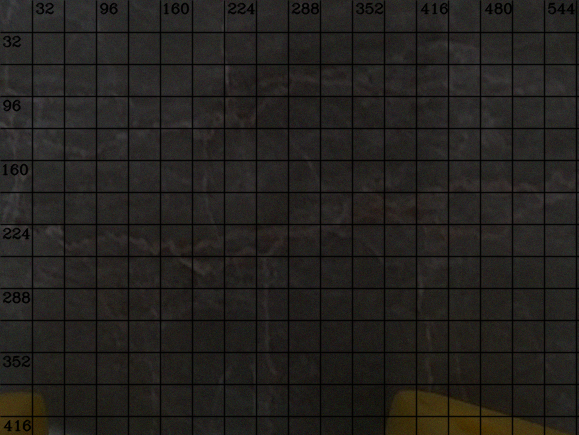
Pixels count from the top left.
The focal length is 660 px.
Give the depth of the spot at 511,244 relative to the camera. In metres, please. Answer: 0.092 m, roughly.
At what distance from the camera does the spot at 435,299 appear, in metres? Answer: Looks like 0.094 m.
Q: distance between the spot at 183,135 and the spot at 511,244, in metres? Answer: Approximately 0.047 m.
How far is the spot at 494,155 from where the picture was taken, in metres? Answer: Roughly 0.090 m.
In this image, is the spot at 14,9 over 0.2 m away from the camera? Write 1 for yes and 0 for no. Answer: 0
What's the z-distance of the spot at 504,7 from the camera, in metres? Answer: 0.087 m from the camera.
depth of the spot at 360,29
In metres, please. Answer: Around 0.088 m.
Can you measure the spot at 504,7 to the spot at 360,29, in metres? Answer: Around 0.019 m, point to point.
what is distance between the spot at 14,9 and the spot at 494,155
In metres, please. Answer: Close to 0.070 m.
